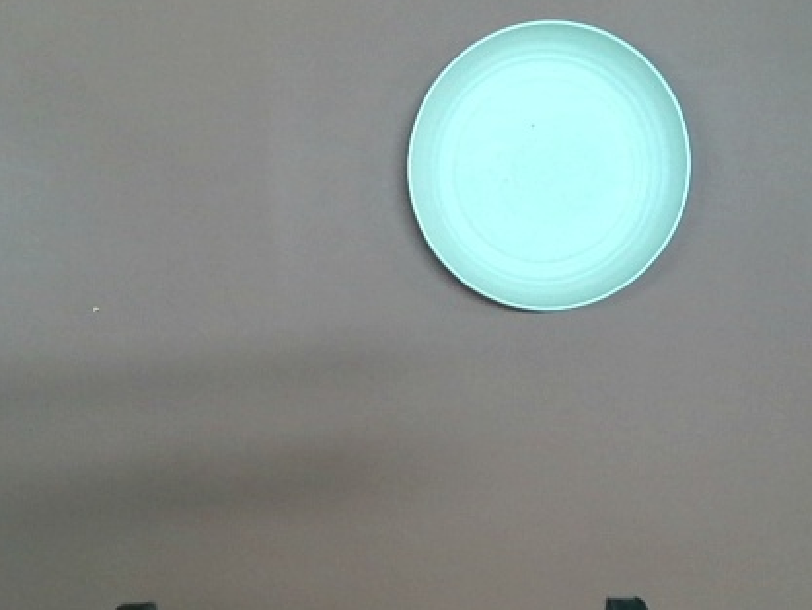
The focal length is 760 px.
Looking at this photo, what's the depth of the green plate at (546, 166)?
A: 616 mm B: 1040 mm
A
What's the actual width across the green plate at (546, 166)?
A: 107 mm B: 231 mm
B
